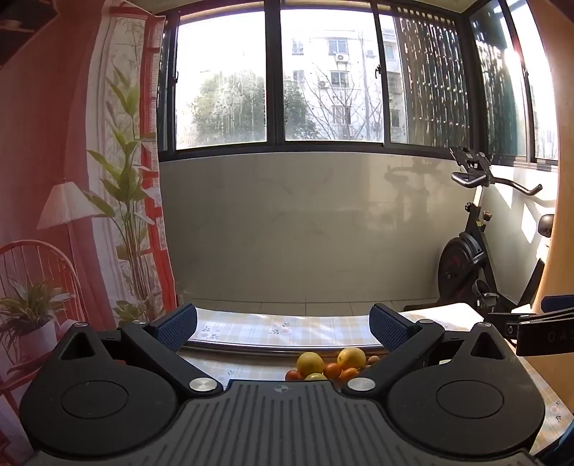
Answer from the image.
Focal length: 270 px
The surface at x=367, y=103 — depth?
Options: 0.4 meters | 1.5 meters | 0.8 meters
1.5 meters
The surface at x=477, y=316 — depth?
Options: 1.2 meters | 0.2 meters | 0.6 meters | 0.4 meters
0.6 meters
The surface at x=300, y=163 — depth?
Options: 1.6 meters | 0.9 meters | 2.7 meters
1.6 meters
The surface at x=177, y=263 — depth?
Options: 0.3 meters | 1.8 meters | 1.0 meters | 0.6 meters
1.8 meters
The surface at x=443, y=300 — depth?
Options: 1.4 meters | 1.0 meters
1.4 meters
The surface at x=309, y=355 — depth?
Options: 0.5 meters | 0.9 meters
0.5 meters
Distance between the surface at x=474, y=222 and the surface at x=443, y=300 please
(Unit: m) Round it.
0.5 meters
